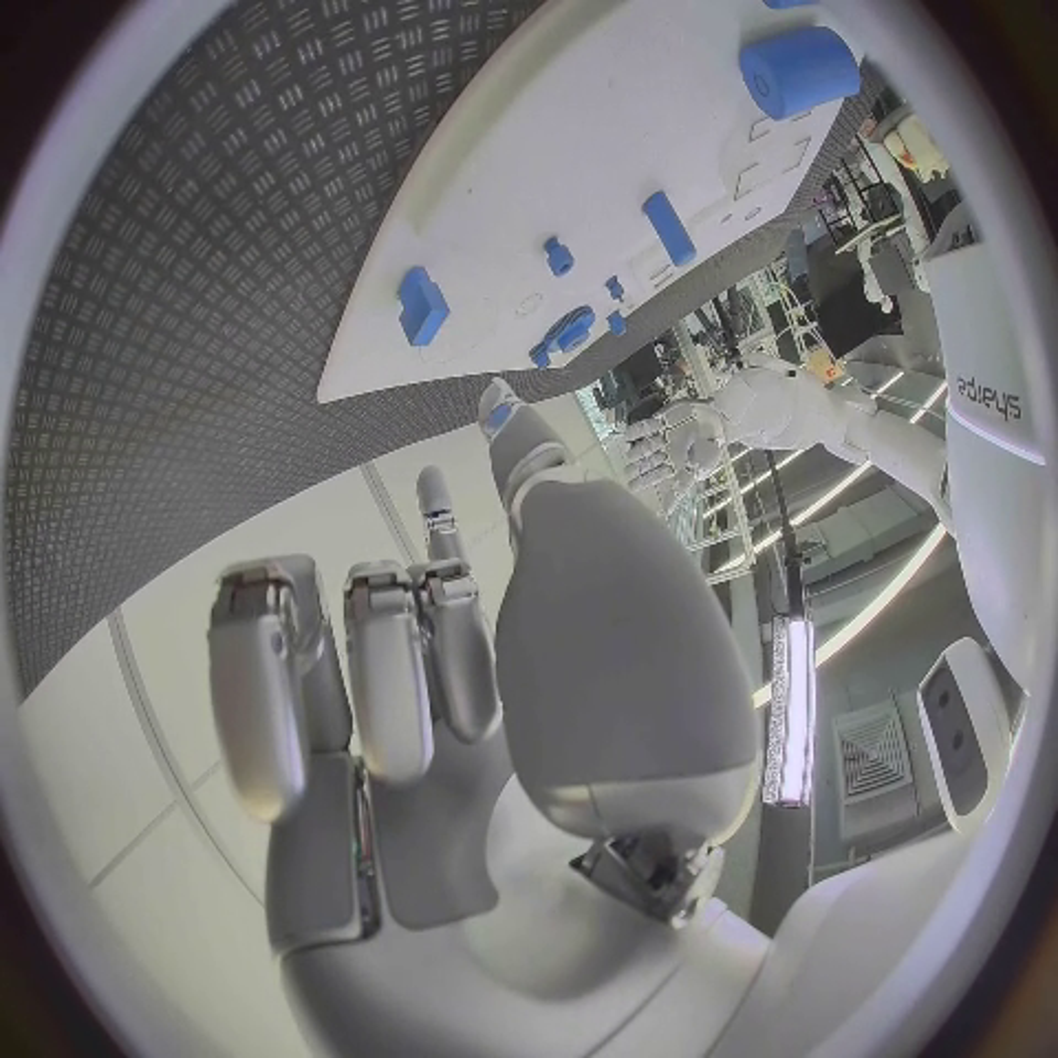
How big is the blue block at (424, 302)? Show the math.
Actual size ≈ 3.0 cm
Opposite edges: (424, 270), (424, 344)
Size in pixels = 344 - 270 = 74 px
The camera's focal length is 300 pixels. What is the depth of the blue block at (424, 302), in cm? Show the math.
Depth = focal length * actual size / size in pixels = 300 * 3.0 / 74 = 12.2 cm
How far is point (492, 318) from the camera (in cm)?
19.5
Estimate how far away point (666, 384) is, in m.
1.745
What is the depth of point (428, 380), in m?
0.233
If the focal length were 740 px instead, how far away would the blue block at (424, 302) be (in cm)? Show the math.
Depth = focal length * actual size / size in pixels = 740 * 3.0 / 74 = 30.0 cm
